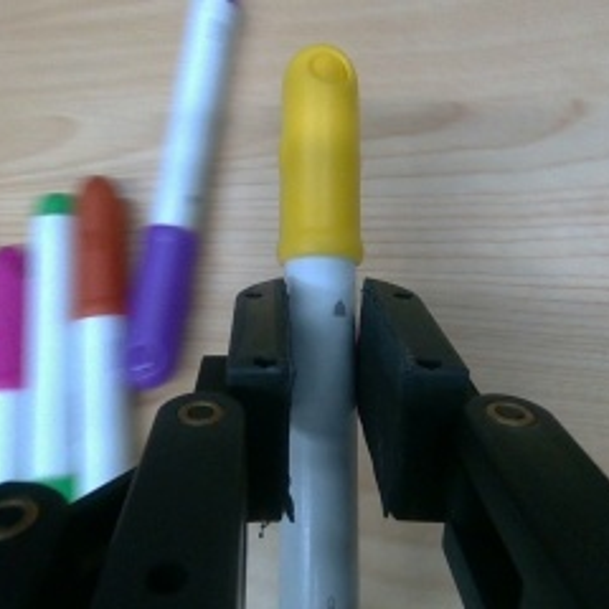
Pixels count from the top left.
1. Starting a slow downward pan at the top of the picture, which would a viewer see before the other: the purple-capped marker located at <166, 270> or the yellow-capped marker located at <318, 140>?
The yellow-capped marker.
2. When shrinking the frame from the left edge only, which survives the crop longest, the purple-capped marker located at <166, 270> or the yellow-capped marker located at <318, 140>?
The yellow-capped marker.
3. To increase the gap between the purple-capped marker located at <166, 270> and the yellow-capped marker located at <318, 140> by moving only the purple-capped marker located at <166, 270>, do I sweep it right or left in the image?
Left.
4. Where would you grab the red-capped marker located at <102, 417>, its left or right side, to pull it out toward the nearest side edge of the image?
Left.
